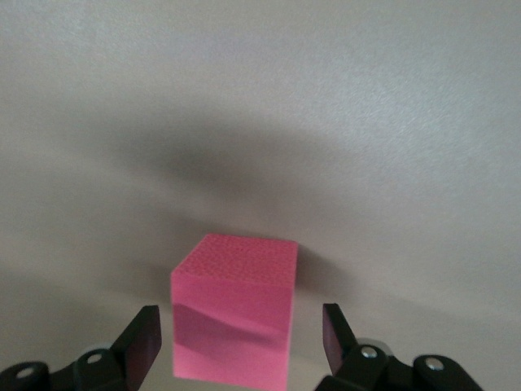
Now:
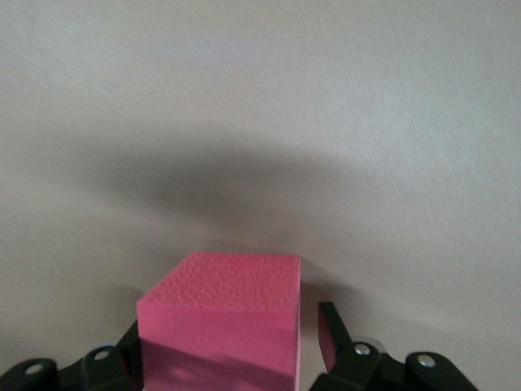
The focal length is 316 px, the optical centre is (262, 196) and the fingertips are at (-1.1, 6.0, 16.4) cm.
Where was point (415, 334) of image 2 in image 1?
[408, 314]
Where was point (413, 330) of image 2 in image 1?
[406, 310]
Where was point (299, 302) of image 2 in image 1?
[296, 279]
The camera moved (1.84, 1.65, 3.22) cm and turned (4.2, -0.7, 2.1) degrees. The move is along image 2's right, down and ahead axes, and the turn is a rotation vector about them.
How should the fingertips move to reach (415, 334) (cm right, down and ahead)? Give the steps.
Same point in image 1: (408, 314)
Lens distortion: small
Without the rotation = (408, 314) rotated by (-4.2, 0.7, -2.1) degrees = (422, 336)
Parallax in x = 422 - 415 = 7 px, too small to triangulate
Depth by eye ≈ 15.9 cm
Right of the camera = (x - centre x) · depth / focal length = (415 - 262) · 15.9 / 316 = 7.7 cm
Down from the camera = (y - centre y) · depth / focal length = (334 - 196) · 15.9 / 316 = 6.9 cm
Offset = (right, down, depth) - fingertips = (7.7, 6.9, 15.9) - (-1.1, 6.0, 16.4) = (8.8, 0.9, -0.5) cm
Would closing now pinch that exact spot? no
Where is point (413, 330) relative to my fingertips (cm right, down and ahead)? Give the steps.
Same point in image 1: (406, 310)
Lens distortion: small
Without the rotation = (406, 310) rotated by (-4.2, 0.7, -2.1) degrees = (420, 332)
Parallax in x = 420 - 413 = 7 px, too small to triangulate
Depth by eye ≈ 15.9 cm
Right of the camera = (x - centre x) · depth / focal length = (413 - 262) · 15.9 / 316 = 7.6 cm
Down from the camera = (y - centre y) · depth / focal length = (330 - 196) · 15.9 / 316 = 6.7 cm
Offset = (right, down, depth) - fingertips = (7.6, 6.7, 15.9) - (-1.1, 6.0, 16.4) = (8.7, 0.7, -0.5) cm
Would closing now pinch that exact spot? no
